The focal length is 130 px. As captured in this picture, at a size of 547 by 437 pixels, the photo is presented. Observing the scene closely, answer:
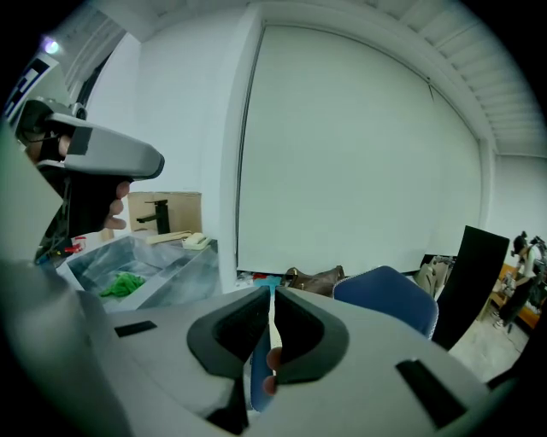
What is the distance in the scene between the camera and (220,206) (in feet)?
1.84

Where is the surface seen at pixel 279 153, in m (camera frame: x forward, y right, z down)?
(0.674, 0.020, -0.390)

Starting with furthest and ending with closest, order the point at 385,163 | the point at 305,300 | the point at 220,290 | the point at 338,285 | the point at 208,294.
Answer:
the point at 385,163
the point at 220,290
the point at 338,285
the point at 208,294
the point at 305,300

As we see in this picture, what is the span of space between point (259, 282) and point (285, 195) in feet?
1.93

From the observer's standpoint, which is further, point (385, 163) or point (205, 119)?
point (385, 163)

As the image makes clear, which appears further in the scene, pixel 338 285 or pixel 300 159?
pixel 300 159

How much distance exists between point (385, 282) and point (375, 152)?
779mm

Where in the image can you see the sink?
(167, 268)

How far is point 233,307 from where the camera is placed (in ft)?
0.22

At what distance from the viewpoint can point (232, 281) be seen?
2.585 ft

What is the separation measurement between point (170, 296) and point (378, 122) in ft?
4.44

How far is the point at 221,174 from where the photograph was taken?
524mm

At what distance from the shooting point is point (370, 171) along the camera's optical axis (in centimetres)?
68.5

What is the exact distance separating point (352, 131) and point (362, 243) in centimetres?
74.6

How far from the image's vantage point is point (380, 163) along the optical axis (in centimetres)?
67.0

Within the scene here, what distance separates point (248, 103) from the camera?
60.0 cm

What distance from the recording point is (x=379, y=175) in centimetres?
68.8

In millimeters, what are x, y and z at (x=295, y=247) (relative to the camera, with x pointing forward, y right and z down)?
(799, 124, 163)
